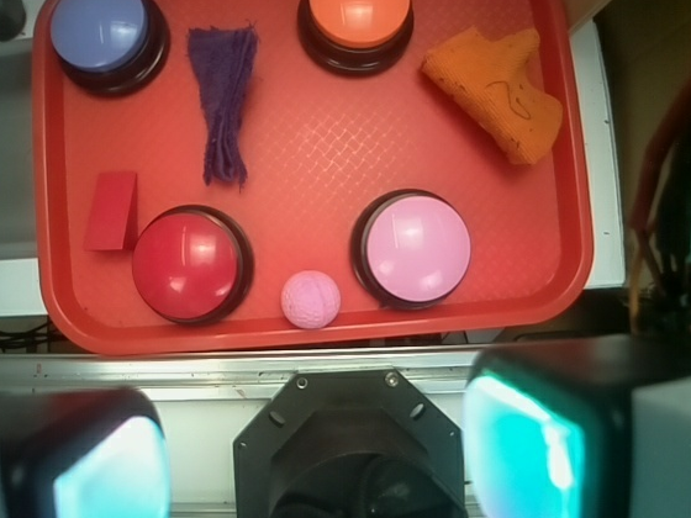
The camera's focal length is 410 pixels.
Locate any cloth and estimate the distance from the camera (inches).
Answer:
column 496, row 91, 10.9 in
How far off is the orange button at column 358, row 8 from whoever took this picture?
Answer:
10.5 in
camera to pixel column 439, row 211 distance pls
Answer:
11.0 in
